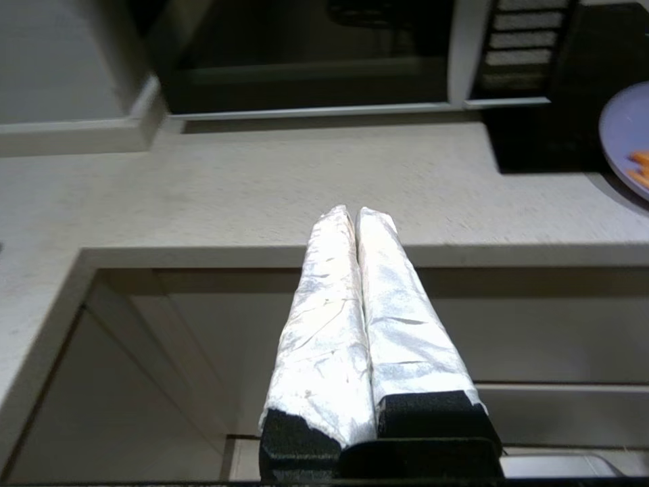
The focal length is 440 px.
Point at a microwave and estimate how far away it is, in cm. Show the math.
Location: (253, 58)
Edge pixels: (149, 59), (558, 59)
Size in the image = 558 - 149 = 409 px
Actual size: about 46.4 cm
Distance from the camera = focal length * actual size / size in the image = 440 * 46.4 / 409 = 49.9 cm
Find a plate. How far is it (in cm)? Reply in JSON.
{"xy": [647, 116], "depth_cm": 50.8}
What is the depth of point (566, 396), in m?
0.77
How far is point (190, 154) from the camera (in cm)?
57.3
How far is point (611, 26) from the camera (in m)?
0.66
